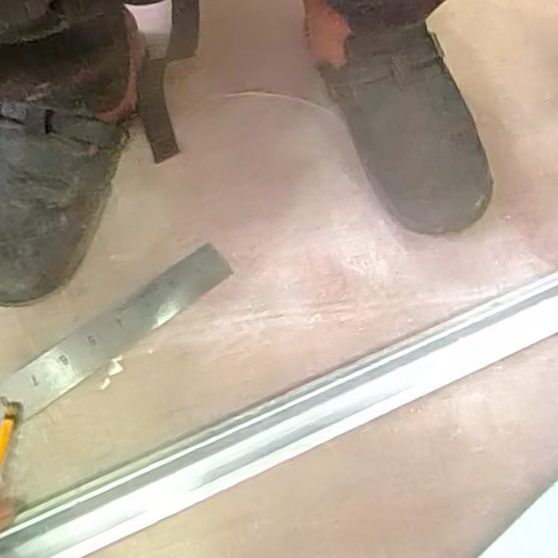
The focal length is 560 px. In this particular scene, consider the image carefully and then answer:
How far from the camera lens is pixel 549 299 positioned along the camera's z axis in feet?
1.561

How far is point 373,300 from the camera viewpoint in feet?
1.573

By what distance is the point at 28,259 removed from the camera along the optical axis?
47.2 cm

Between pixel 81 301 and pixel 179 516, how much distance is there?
189 mm

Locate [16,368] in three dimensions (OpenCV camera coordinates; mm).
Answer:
(-207, 70, 481)

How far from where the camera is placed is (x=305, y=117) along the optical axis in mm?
524

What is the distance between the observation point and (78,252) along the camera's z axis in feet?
1.598

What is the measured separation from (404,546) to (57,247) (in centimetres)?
35.3

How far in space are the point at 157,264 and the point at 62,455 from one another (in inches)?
6.41

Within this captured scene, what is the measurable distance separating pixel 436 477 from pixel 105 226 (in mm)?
347

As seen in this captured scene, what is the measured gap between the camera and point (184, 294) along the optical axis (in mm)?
494

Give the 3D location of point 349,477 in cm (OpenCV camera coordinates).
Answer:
(5.5, 15.2, 44.2)

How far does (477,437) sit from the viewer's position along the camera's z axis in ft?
1.450

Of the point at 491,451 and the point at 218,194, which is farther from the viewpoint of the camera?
the point at 218,194

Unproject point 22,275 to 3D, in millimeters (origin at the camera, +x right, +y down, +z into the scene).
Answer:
(-200, -4, 469)

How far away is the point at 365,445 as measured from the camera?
45.0 cm

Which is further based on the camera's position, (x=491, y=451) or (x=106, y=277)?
(x=106, y=277)

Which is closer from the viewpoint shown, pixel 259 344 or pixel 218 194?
pixel 259 344

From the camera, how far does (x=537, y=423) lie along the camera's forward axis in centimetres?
44.0

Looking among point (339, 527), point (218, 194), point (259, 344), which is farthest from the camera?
point (218, 194)

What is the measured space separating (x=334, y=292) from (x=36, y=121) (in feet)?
0.923

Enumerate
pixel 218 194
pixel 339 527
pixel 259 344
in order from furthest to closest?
pixel 218 194 → pixel 259 344 → pixel 339 527

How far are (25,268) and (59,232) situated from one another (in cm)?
3.7
